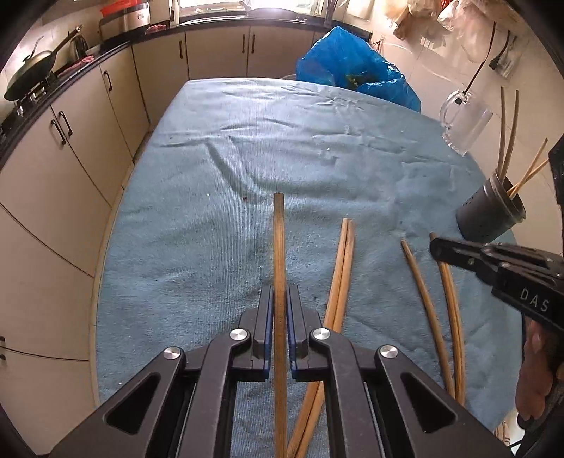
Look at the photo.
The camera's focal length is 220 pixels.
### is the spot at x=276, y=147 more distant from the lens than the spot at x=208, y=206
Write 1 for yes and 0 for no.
1

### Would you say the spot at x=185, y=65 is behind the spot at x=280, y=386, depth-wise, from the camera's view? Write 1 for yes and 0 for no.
1

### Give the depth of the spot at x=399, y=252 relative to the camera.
20.1 cm

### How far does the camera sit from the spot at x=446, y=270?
19.4 cm

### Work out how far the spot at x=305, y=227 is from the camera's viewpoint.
19.9 cm

